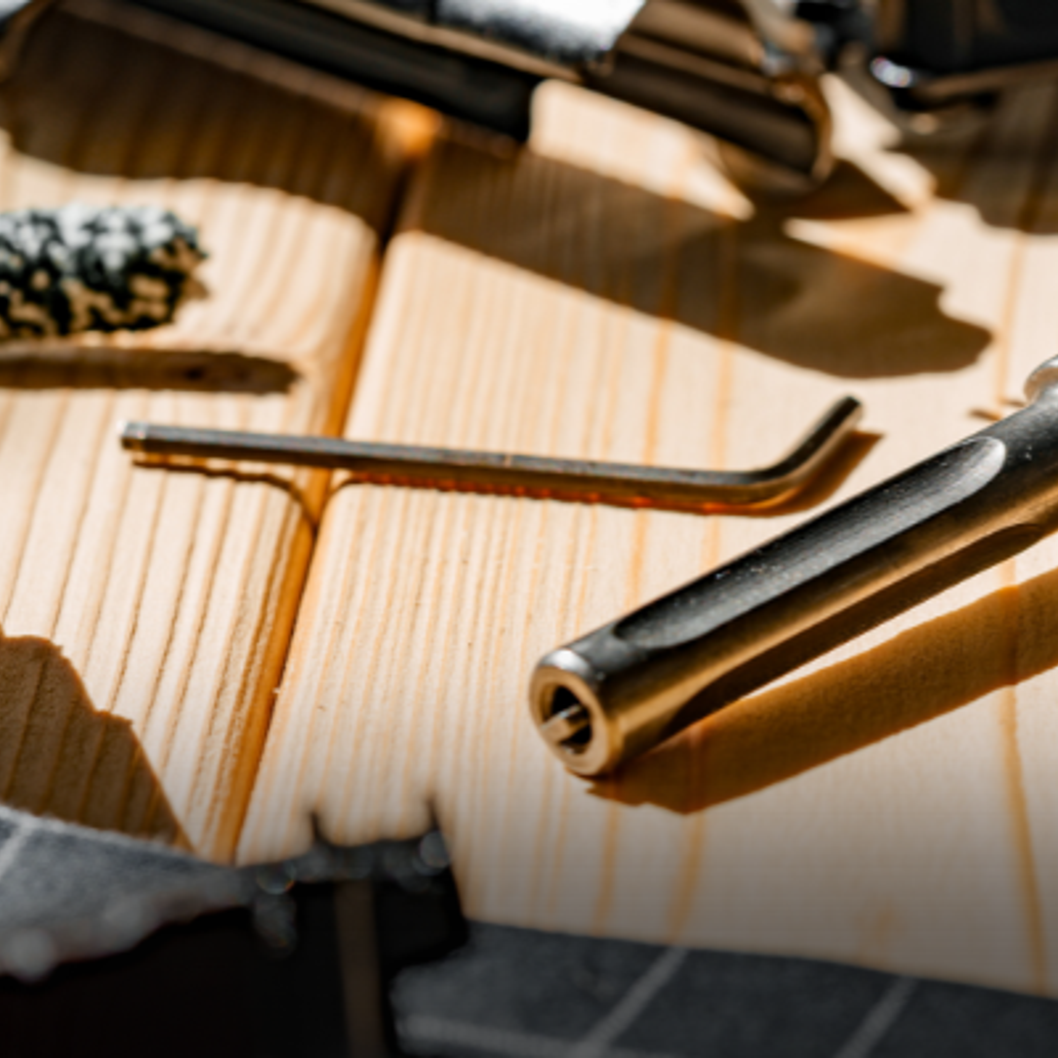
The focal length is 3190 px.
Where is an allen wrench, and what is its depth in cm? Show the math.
Pixel: (517, 466)
Edges: (120, 440), (818, 472)
Span in pixels = √((818 - 120)² + (472 - 440)²) = 699 px
True span ≈ 6.5 cm
Depth = focal length × true span / span in pixels = 3190 × 6.5 / 699 = 29.7 cm
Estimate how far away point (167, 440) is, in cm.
30.0
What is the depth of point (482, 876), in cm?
25.8
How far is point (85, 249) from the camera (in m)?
0.31
